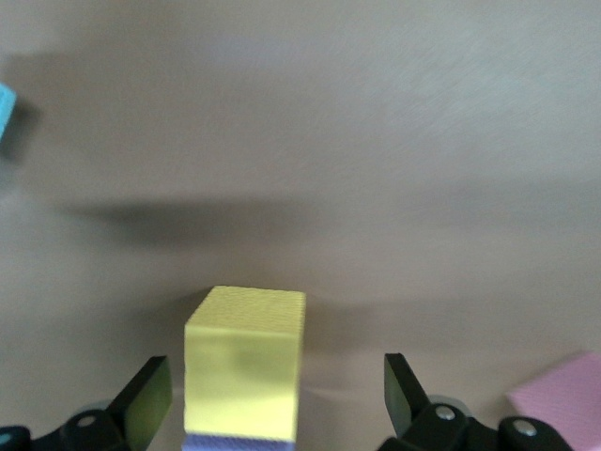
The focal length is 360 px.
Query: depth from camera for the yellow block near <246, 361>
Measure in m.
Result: about 0.168 metres
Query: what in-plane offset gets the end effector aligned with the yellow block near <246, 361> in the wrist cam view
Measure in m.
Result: left: 0.015 metres, down: 0.003 metres
